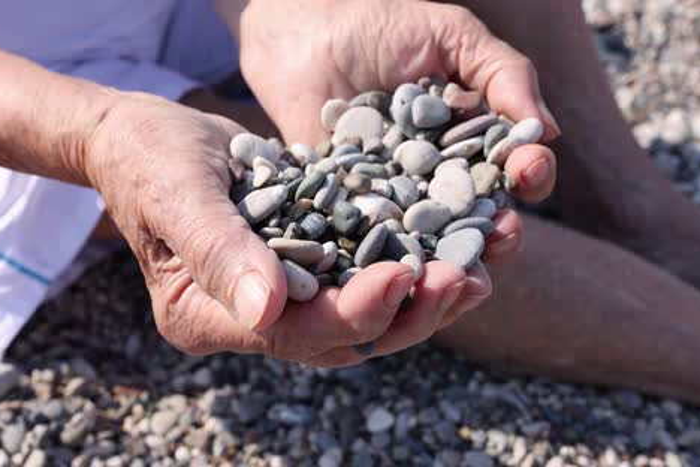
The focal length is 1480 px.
1. i need the depth for the handful of pebble
a: 178.6 inches
b: 41.0 inches
c: 85.6 inches
d: 19.7 inches
d
2. i need the depth for pixel (243, 174)
a: 19.2 inches
b: 41.7 inches
a
3. i need the depth for pixel (483, 196)
a: 19.7 inches
b: 11.1 inches
c: 3.5 inches
d: 6.3 inches
a
4. i need the depth for pixel (305, 96)
a: 41.9 inches
b: 6.4 inches
c: 12.0 inches
d: 22.4 inches
d
5. i need the depth for pixel (278, 54)
a: 23.1 inches
b: 46.1 inches
a
6. What's the length of the vector from pixel (483, 196) to the handful of pebble at (382, 183)?
a: 13.3 inches
b: 6.2 inches
c: 1.4 inches
d: 2.9 inches
c
